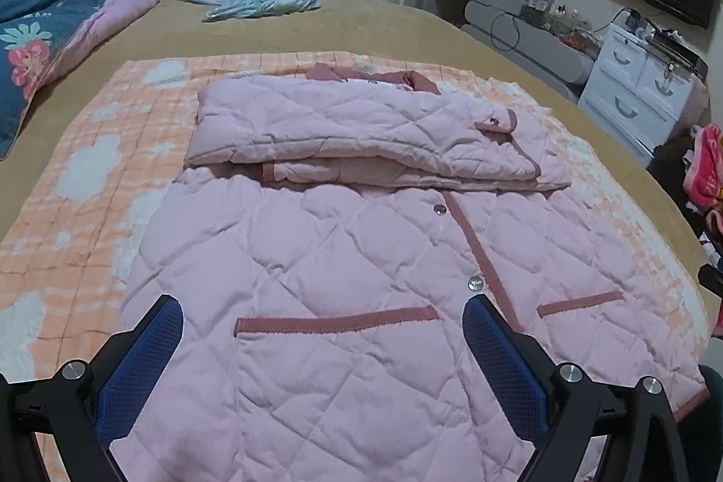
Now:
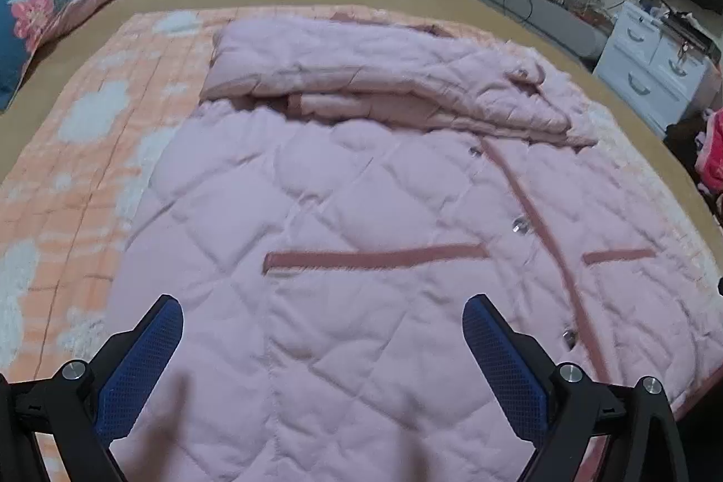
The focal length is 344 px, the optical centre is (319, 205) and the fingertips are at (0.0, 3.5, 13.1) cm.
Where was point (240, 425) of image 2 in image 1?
[214, 457]
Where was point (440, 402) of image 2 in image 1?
[378, 446]
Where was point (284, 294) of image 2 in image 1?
[250, 354]
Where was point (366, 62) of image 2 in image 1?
[333, 130]
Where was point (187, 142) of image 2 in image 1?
[172, 212]
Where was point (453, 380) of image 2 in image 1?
[391, 428]
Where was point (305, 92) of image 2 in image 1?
[277, 160]
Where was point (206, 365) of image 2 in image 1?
[187, 411]
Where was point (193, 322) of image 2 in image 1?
[176, 376]
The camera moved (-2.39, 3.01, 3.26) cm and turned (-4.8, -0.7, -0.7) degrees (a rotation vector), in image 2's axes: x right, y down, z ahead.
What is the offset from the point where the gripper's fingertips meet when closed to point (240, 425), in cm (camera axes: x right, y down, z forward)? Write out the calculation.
In image 1: (214, 457)
Lens distortion: too large to triangulate
Estimated depth ~ 12.7 cm
Right of the camera ~ -3.5 cm
Down from the camera ~ 9.8 cm
Offset = (right, down, depth) - fingertips = (-3.5, 9.8, 12.7) - (0.0, 3.5, 13.1) = (-3.5, 6.3, -0.4) cm
Would closing now pinch that exact spot? no
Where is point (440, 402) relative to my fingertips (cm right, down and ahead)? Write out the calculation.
In image 1: (378, 446)
Lens distortion: too large to triangulate
Estimated depth ~ 13.9 cm
Right of the camera ~ 5.8 cm
Down from the camera ~ 9.5 cm
Offset = (right, down, depth) - fingertips = (5.8, 9.5, 13.9) - (0.0, 3.5, 13.1) = (5.8, 6.0, 0.8) cm
Would closing now pinch that exact spot? no
